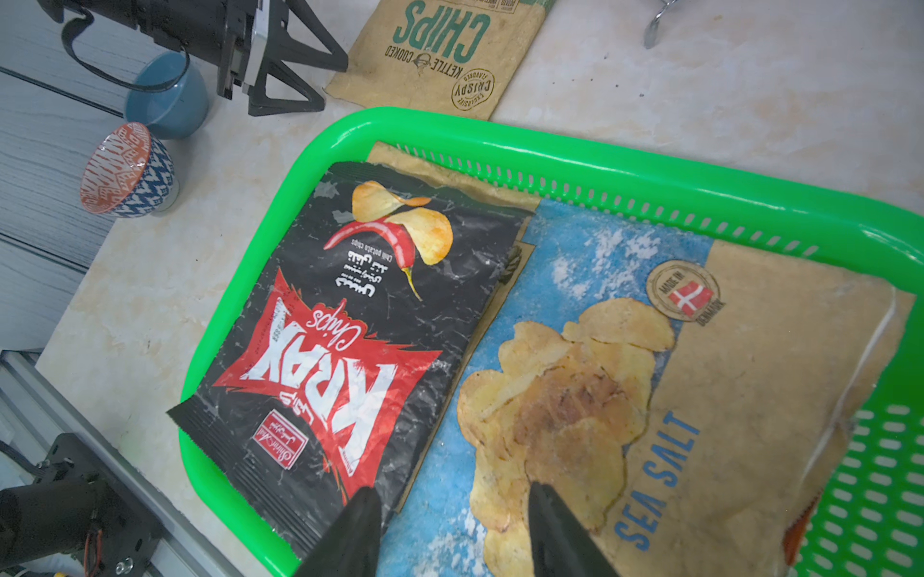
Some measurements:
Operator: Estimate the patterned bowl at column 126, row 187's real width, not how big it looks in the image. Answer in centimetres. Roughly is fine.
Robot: 12 cm
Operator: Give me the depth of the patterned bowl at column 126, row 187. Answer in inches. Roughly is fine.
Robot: 16 in
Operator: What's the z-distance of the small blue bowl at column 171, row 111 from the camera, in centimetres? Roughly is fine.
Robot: 41 cm
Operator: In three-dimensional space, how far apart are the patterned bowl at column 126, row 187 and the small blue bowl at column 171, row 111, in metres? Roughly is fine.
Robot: 0.10 m
